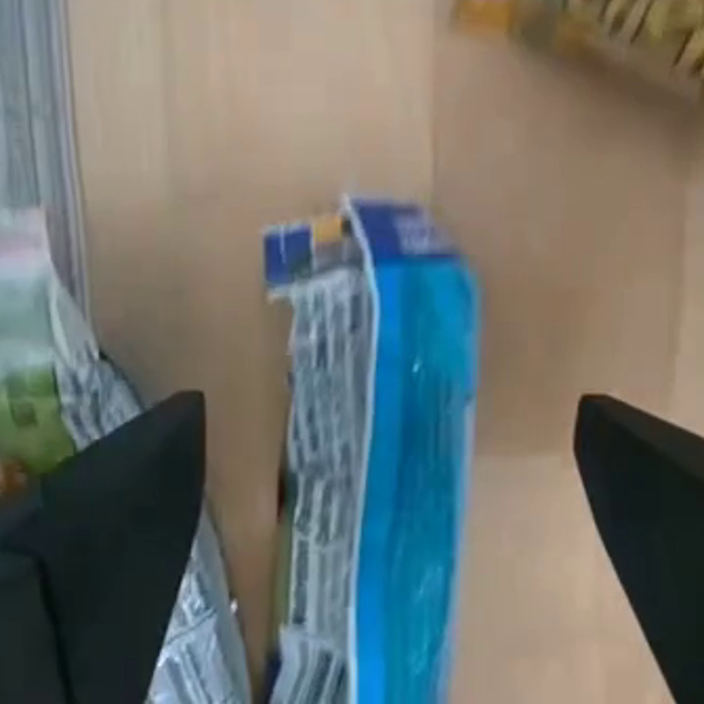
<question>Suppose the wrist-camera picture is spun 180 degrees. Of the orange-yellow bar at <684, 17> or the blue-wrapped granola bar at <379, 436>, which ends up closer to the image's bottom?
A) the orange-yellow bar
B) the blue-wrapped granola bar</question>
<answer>A) the orange-yellow bar</answer>
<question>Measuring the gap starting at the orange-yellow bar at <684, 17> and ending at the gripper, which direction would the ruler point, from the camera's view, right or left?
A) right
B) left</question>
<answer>B) left</answer>
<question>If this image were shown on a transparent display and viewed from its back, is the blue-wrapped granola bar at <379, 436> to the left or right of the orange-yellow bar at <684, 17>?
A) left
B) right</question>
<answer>B) right</answer>
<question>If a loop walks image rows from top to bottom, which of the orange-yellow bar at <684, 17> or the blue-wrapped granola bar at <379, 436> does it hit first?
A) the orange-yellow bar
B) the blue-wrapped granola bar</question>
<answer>A) the orange-yellow bar</answer>
